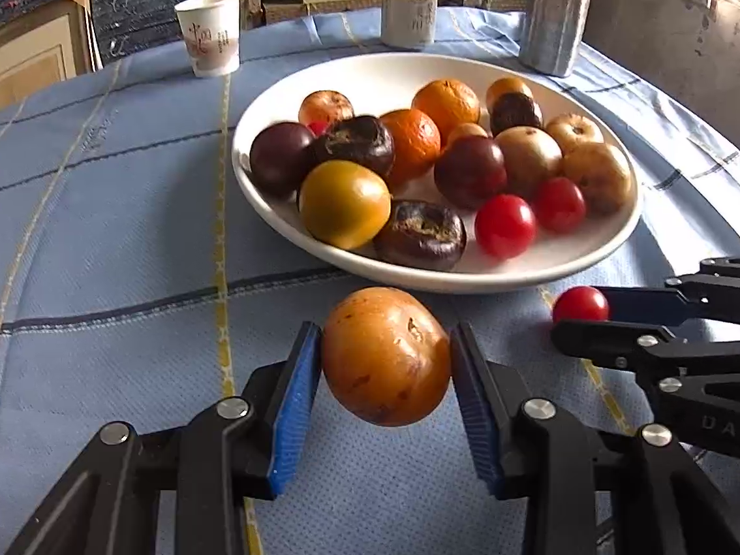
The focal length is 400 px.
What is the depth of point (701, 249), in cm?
22.0
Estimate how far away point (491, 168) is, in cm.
20.5
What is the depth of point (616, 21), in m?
1.30
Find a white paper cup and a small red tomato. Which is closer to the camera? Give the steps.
White paper cup: pixel (211, 17), depth ~ 33.5 cm
Small red tomato: pixel (504, 224), depth ~ 18.1 cm
Compare the depths: 18.1 < 33.5
Answer: small red tomato
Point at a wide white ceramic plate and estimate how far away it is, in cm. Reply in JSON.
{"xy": [377, 85], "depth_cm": 31.9}
